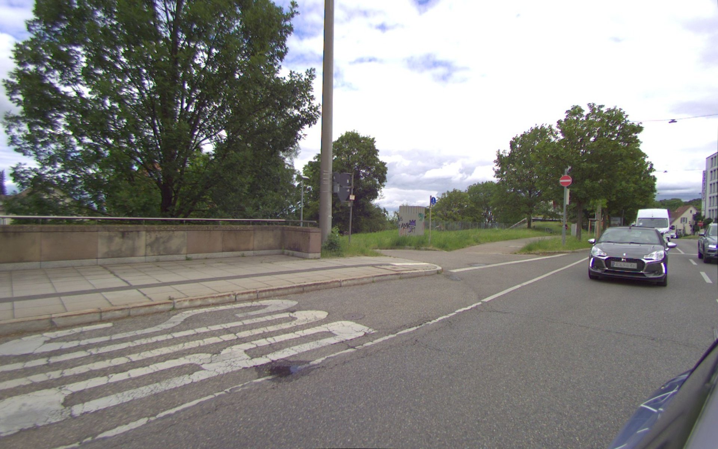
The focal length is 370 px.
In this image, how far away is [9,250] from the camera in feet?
24.7

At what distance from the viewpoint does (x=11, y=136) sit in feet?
42.3

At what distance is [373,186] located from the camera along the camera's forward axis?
44551 mm

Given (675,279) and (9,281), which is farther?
(675,279)

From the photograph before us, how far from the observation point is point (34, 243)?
25.6 ft

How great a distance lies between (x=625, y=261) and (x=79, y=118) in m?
15.1

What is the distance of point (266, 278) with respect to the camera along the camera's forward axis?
7.43m

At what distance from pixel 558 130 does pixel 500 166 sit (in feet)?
85.6

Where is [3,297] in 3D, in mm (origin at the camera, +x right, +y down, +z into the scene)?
(-5082, 1071, 5377)

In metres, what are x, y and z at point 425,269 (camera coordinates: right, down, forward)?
(1.90, 1.27, 9.95)

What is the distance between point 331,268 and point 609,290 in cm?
630

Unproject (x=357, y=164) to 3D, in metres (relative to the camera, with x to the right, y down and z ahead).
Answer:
(0.43, -6.48, 44.57)

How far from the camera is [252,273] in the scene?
799cm

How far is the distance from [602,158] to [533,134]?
2508 centimetres

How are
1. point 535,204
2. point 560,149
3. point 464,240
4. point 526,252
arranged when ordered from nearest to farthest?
1. point 526,252
2. point 464,240
3. point 560,149
4. point 535,204

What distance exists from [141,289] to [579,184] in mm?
24874

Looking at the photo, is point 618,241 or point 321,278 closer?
point 321,278

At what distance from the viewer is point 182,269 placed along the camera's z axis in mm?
8236

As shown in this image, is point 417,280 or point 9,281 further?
point 417,280

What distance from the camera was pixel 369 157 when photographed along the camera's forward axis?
145 feet

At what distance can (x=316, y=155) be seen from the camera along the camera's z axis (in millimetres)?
48265

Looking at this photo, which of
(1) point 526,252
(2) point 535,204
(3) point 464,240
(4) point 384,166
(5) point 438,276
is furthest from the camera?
(2) point 535,204

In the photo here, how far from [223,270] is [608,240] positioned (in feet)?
33.3
